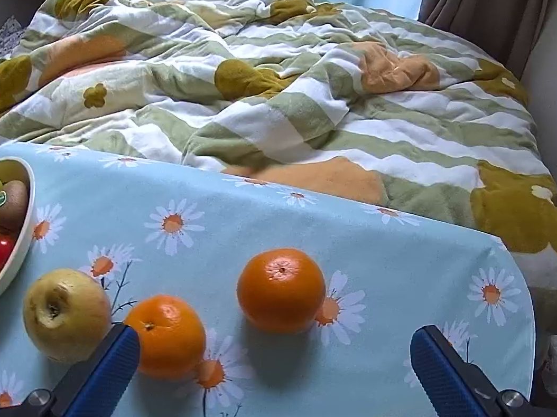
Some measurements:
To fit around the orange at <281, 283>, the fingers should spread 0.057 meters.
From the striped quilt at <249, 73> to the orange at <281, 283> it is 0.546 meters.
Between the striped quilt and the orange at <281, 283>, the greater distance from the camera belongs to the striped quilt.
